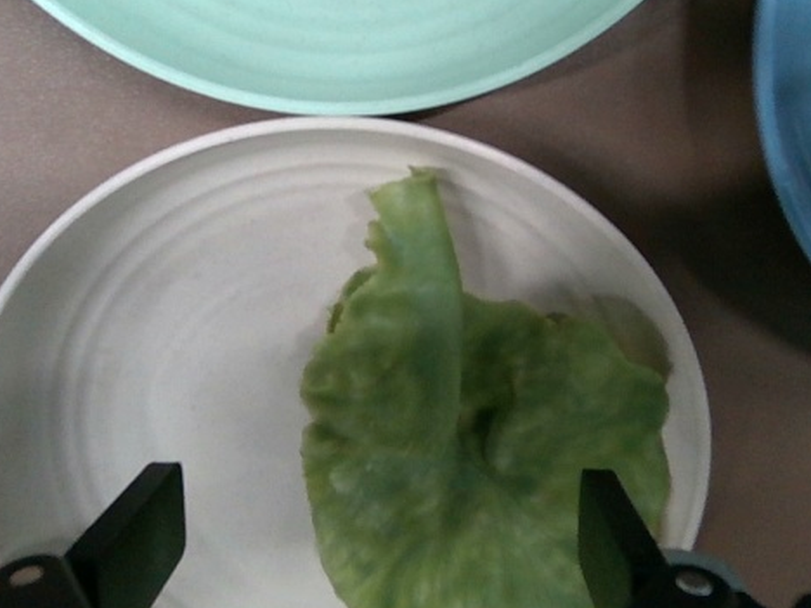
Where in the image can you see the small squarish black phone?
no small squarish black phone in view
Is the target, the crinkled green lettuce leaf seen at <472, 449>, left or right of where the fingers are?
right
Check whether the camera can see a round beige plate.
yes
